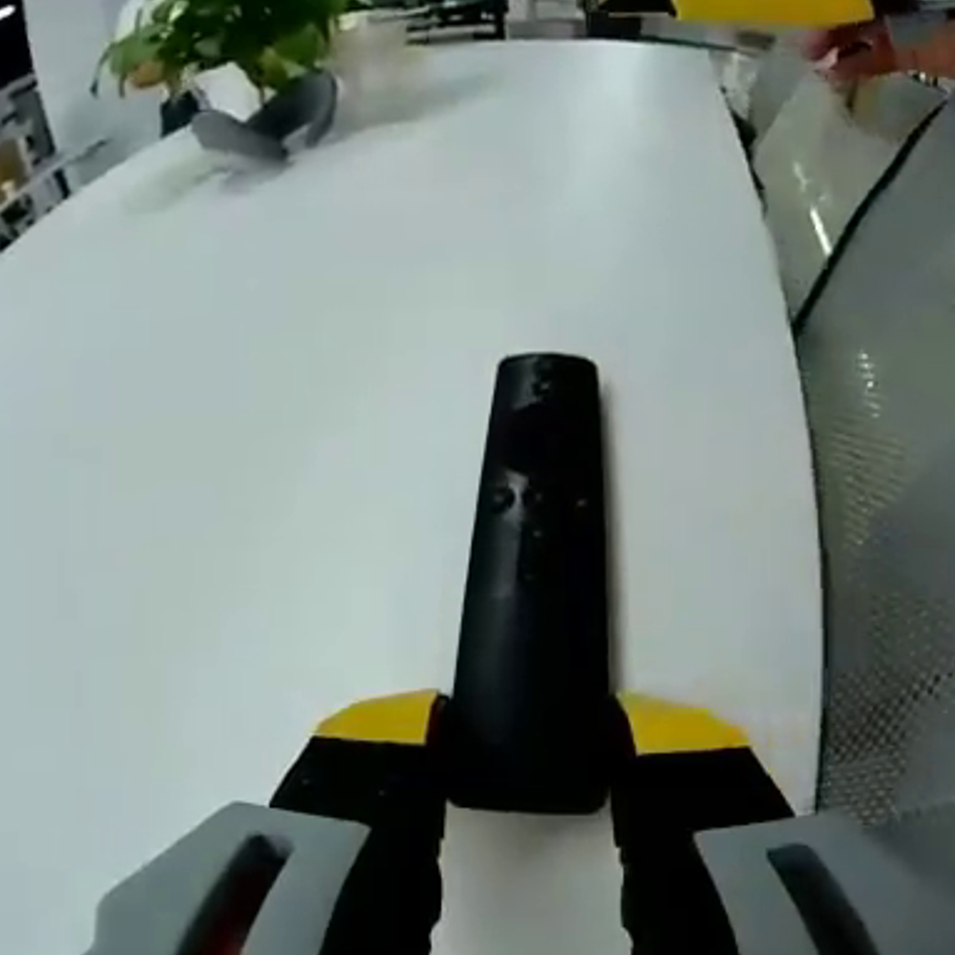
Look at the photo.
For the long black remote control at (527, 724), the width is 0.034 m.
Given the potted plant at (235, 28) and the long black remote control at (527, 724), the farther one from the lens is the potted plant.
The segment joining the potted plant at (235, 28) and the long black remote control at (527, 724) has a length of 0.657 m.
